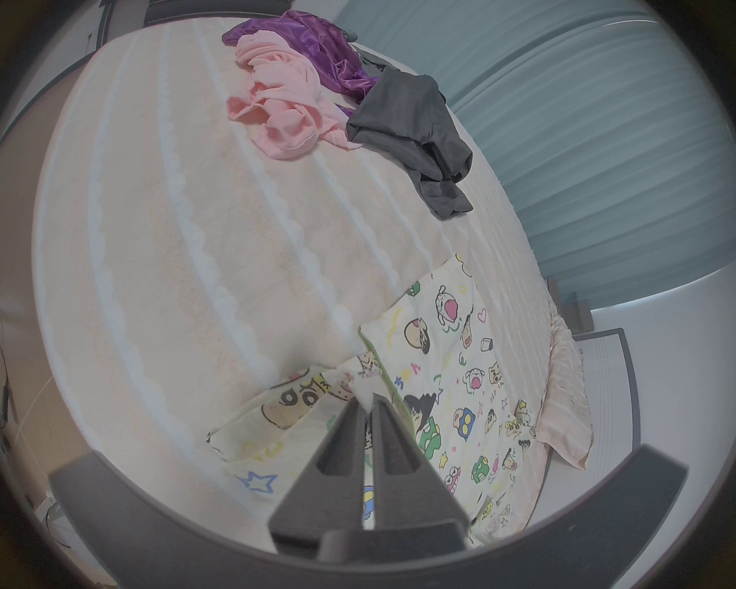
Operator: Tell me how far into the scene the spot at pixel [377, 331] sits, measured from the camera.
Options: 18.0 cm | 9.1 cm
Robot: 18.0 cm
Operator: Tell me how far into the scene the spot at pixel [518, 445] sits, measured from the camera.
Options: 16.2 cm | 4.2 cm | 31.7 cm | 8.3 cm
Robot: 31.7 cm
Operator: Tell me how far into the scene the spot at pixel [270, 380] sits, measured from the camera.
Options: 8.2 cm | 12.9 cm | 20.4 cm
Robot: 12.9 cm
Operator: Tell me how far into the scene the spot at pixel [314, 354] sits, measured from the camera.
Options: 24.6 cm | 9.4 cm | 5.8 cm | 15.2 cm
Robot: 15.2 cm
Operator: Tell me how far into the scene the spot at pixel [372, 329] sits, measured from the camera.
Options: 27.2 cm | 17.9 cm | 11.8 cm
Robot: 17.9 cm
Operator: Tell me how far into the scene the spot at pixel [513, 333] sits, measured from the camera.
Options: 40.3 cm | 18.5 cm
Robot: 40.3 cm
